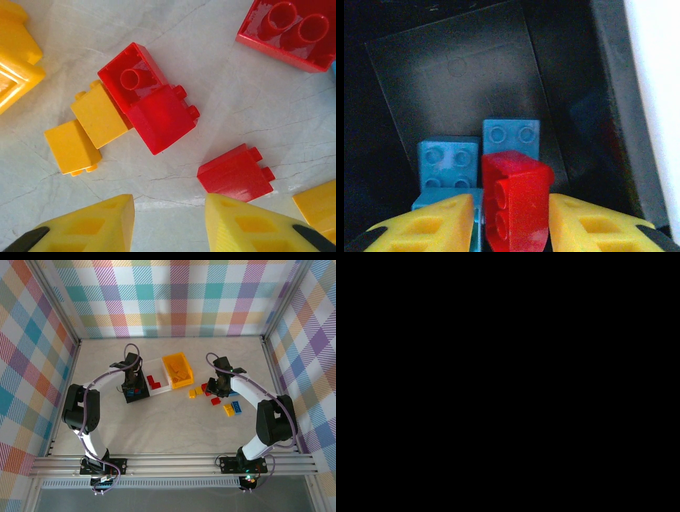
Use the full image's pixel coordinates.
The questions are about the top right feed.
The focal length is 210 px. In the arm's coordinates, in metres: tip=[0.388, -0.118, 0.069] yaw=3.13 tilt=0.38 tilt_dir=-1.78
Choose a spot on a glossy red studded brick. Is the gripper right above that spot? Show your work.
Glossy red studded brick: at (514, 199)
Spot straight below the gripper: (510, 204)
Gap right in the image ≈ 0.001 m
Gap up in the image ≈ 0.007 m
Image right, in the arm's axes = (cos(yaw), sin(yaw)) = (cos(3.13), sin(3.13)) = (-1.000, 0.012)
Image up, in the arm's axes = (-sin(yaw), cos(yaw)) = (-0.012, -1.000)
Move = gap right × image right + gap up × image up = 0.001 × (-1.000, 0.012) + 0.007 × (-0.012, -1.000) = (-0.001, -0.007) m
New position = tip + move = (0.388, -0.118) + (-0.001, -0.007) = (0.387, -0.125) m
Length of the move = √((-0.001)² + (-0.007)²) = 0.007 m
Lined up (within 0.02 m)? 0.007 < 0.02, so yes
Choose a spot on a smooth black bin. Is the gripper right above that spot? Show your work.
Smooth black bin: at (449, 78)
Spot straight below the gripper: (510, 204)
Gap right in the image ≈ -0.034 m
Gap up in the image ≈ 0.063 m
Image right, in the arm's axes = (cos(yaw), sin(yaw)) = (cos(3.13), sin(3.13)) = (-1.000, 0.012)
Image up, in the arm's axes = (-sin(yaw), cos(yaw)) = (-0.012, -1.000)
Move = gap right × image right + gap up × image up = -0.034 × (-1.000, 0.012) + 0.063 × (-0.012, -1.000) = (0.033, -0.063) m
New position = tip + move = (0.388, -0.118) + (0.033, -0.063) = (0.421, -0.181) m
Length of the move = √(0.033² + (-0.063)²) = 0.071 m
Lined up (within 0.02 m)? 0.071 ≥ 0.02, so no
